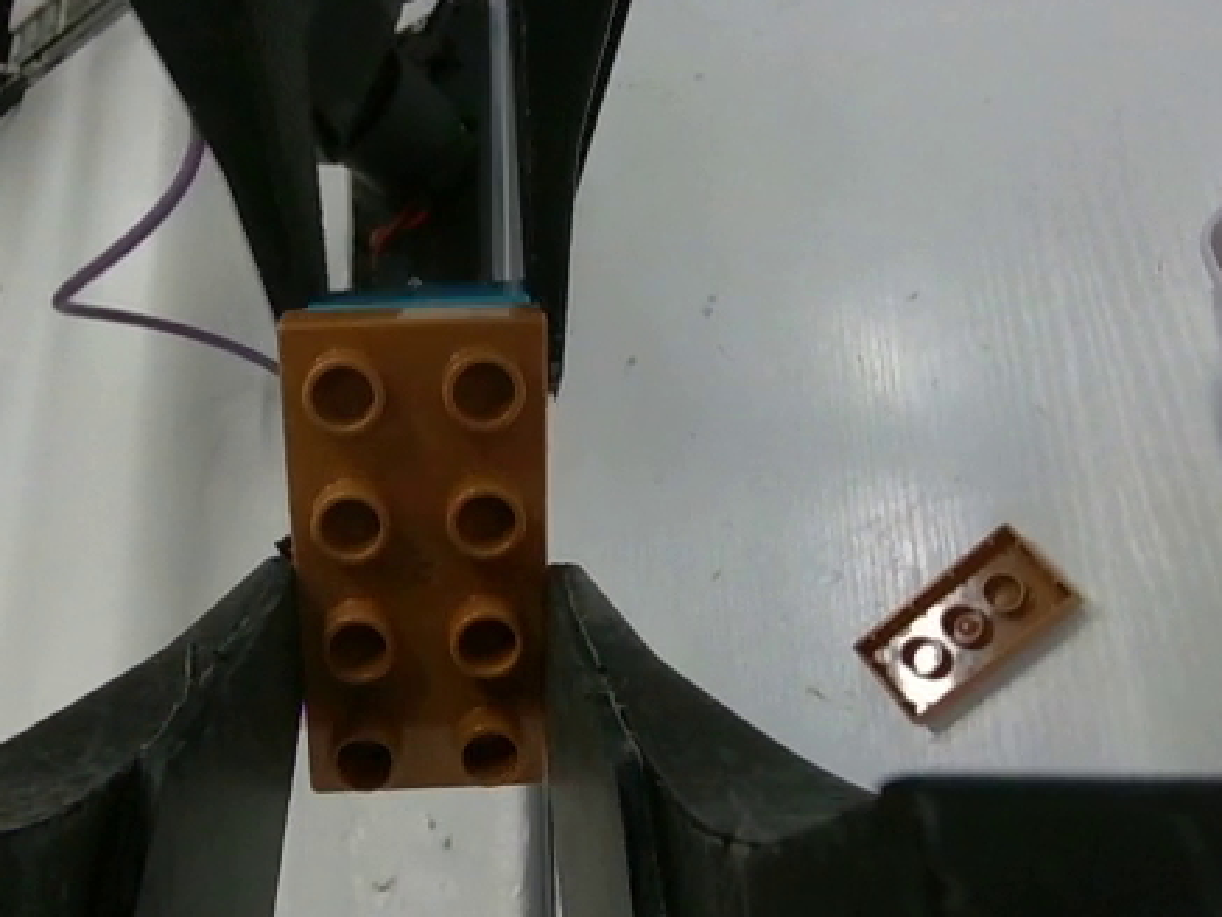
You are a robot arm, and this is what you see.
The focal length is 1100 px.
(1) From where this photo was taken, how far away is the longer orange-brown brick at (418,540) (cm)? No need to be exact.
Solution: 13 centimetres.
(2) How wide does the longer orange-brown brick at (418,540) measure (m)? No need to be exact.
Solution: 0.03 metres.
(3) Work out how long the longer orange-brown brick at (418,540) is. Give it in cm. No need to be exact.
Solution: 6 centimetres.
